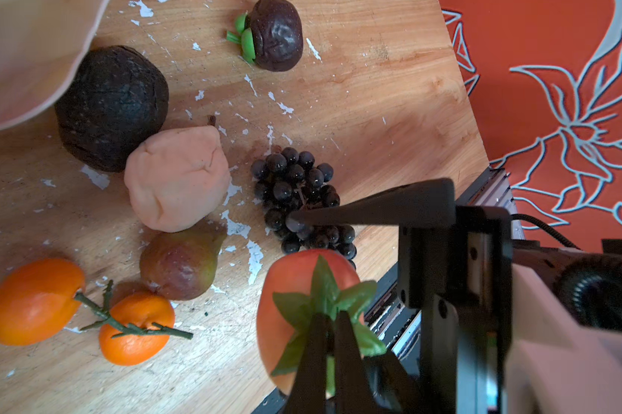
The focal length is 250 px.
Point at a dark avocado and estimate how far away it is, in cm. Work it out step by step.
Pixel: (112, 107)
Edges: (80, 159), (144, 57)
Size in pixels = √((144 - 80)² + (159 - 57)²) = 120 px
True size ≈ 7.5 cm
Depth = focal length × true size / size in pixels = 250 × 7.5 / 120 = 15.6 cm
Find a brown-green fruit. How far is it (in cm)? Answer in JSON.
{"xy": [179, 258], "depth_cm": 16.9}
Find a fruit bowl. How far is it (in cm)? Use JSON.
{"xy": [33, 20], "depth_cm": 15.9}
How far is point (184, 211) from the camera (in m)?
0.165
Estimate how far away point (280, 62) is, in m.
0.247
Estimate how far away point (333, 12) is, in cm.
34.5
